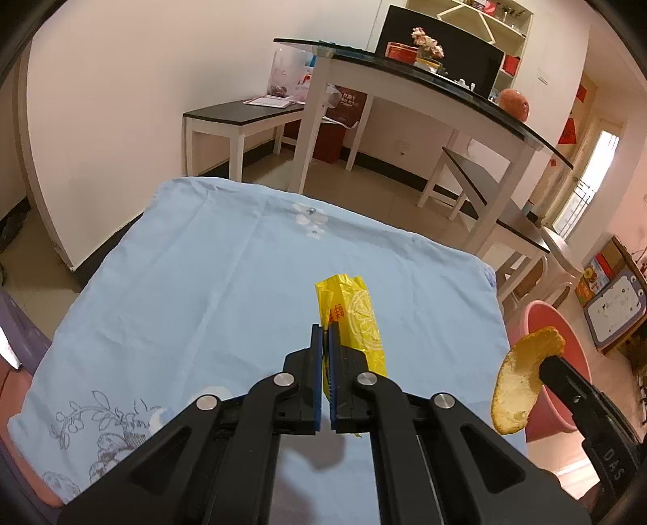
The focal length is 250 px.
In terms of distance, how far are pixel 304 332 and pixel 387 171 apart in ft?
5.834

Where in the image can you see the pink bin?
[570,347]

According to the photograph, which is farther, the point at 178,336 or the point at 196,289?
the point at 196,289

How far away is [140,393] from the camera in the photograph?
0.450 ft

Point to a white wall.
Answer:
[121, 101]

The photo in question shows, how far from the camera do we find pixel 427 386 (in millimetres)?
203

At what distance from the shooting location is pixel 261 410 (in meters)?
0.064

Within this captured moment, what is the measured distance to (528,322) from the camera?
0.299 metres

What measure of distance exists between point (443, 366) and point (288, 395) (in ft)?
0.684

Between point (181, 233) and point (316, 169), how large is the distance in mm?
1469

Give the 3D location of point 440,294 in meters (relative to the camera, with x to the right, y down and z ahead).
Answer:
(0.148, 0.036, 0.294)

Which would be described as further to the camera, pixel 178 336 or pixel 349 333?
pixel 178 336

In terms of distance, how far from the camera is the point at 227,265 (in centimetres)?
24.9

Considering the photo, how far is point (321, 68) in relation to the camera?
1.641 feet

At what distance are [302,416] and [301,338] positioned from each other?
0.493 ft

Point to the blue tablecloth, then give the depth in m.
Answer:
(202, 263), 0.241 m

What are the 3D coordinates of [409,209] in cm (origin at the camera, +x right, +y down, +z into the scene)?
(53.8, -35.9, 149.4)

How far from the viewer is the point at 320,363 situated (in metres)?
0.093

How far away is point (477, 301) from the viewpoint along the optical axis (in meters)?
0.290

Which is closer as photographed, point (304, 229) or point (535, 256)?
point (304, 229)

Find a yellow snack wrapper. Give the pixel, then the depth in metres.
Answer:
(358, 319), 0.126 metres
